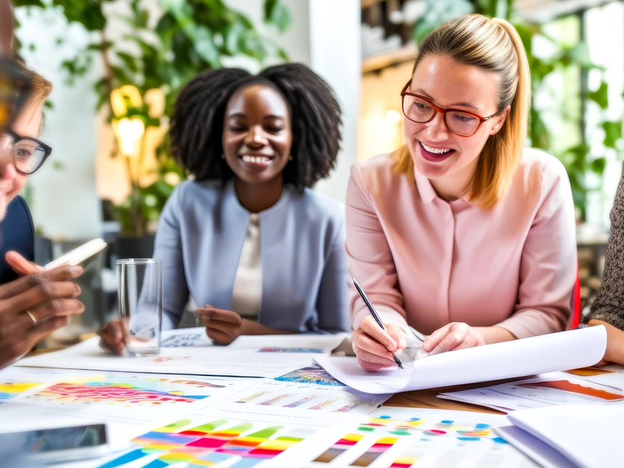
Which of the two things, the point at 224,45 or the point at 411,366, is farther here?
the point at 224,45

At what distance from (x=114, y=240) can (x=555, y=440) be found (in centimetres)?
273

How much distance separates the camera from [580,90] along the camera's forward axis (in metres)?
4.86

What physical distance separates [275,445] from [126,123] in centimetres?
285

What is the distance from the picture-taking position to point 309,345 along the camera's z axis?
4.65ft

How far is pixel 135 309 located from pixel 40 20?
96.1 inches

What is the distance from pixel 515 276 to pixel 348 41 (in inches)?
66.4

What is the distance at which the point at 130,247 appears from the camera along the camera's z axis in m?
2.84

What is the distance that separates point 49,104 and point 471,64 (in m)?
2.03

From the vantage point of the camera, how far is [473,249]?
1462 mm

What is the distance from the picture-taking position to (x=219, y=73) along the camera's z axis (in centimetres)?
206

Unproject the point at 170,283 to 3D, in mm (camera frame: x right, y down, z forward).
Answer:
(-394, 139, 1867)

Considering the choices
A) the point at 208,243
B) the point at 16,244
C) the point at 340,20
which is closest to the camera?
the point at 16,244

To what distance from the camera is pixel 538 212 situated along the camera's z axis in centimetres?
142

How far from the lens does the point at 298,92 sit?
1965 mm

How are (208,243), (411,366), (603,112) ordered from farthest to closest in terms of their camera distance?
1. (603,112)
2. (208,243)
3. (411,366)

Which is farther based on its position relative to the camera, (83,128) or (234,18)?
(83,128)

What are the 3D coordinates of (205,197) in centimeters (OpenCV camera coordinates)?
(-31, -11, 193)

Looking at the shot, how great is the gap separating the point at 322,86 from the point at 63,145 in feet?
6.51

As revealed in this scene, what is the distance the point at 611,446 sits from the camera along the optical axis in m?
0.63

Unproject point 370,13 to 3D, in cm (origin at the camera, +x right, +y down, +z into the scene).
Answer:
(56, -210, 601)

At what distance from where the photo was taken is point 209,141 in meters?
1.99

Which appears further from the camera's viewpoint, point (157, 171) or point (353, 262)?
point (157, 171)
